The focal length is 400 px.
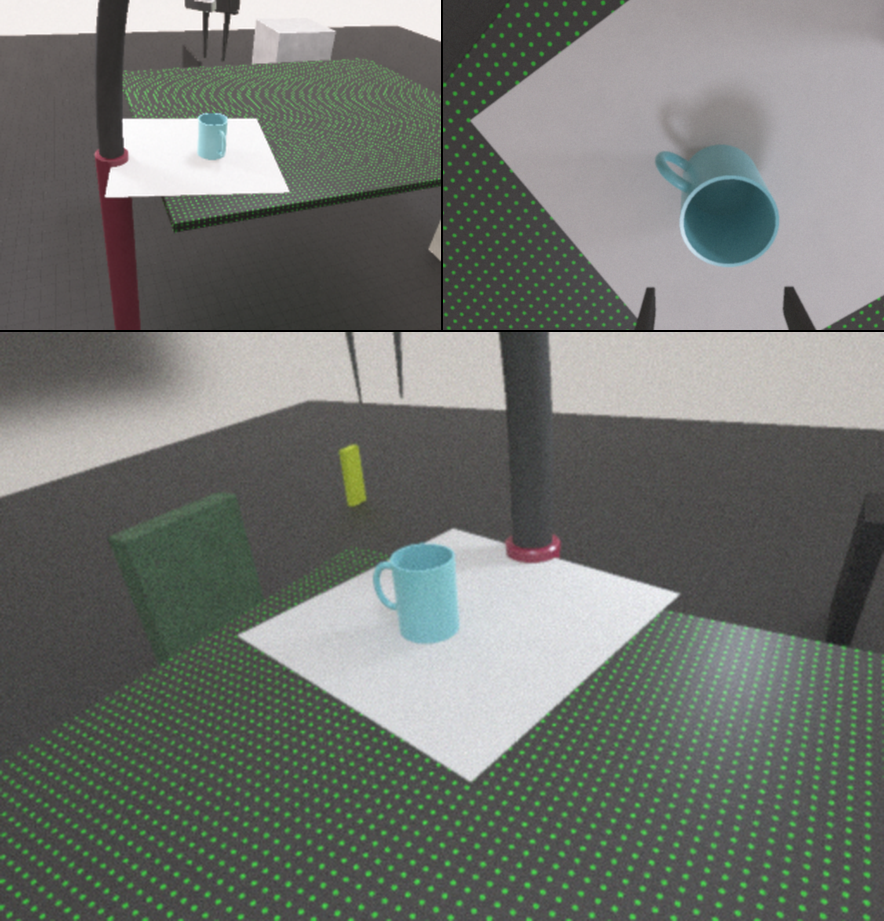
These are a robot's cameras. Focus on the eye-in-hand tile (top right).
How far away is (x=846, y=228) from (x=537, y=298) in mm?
366

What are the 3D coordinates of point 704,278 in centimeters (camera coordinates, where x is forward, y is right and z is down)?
(47.2, 4.8, 13.1)

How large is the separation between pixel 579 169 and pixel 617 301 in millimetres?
166

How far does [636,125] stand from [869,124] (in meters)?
0.24

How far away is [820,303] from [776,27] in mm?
320

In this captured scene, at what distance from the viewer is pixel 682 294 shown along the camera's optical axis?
1.574 feet

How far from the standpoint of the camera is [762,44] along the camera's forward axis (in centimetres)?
39.4

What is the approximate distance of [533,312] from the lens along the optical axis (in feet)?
1.64

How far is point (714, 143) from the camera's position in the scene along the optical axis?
0.42 m

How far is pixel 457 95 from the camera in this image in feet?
1.41

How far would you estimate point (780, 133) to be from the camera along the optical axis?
418mm

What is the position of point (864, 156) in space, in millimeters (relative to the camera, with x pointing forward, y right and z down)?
(419, 215, -9)

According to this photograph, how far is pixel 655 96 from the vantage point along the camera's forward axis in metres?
0.41

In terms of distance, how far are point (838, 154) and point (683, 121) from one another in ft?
0.56

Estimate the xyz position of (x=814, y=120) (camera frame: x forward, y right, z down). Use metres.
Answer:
(0.412, 0.157, -0.046)

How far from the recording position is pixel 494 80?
42.3 centimetres

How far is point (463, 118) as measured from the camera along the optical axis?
1.433 feet
